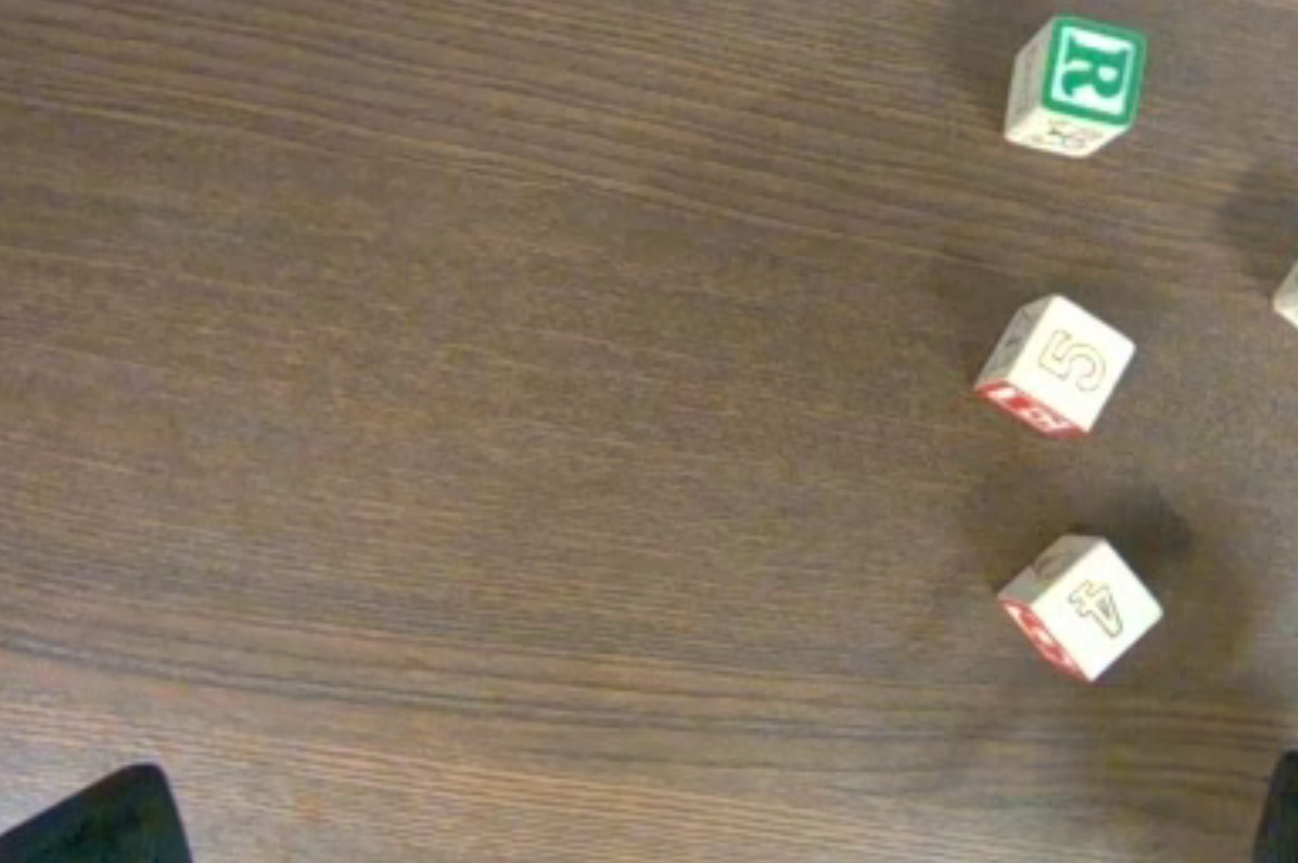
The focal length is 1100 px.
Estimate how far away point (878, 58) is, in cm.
35.3
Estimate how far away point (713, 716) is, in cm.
33.7
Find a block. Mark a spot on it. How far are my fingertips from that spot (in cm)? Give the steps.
Where the fingertips would meet: pixel (720, 821), depth ≈ 9.5 cm
Block: pixel (1083, 58), depth ≈ 32.7 cm
Ahead = object depth - fingertip depth = 32.7 - 9.5 = 23.2 cm
Right of the fingertips ≈ 10.7 cm
Down from the fingertips ≈ -14.6 cm
Distance = √(ahead² + right² + down²) = √(23.2² + 10.7² + (-14.6)²) = 29.4 cm
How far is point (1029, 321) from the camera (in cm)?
33.0
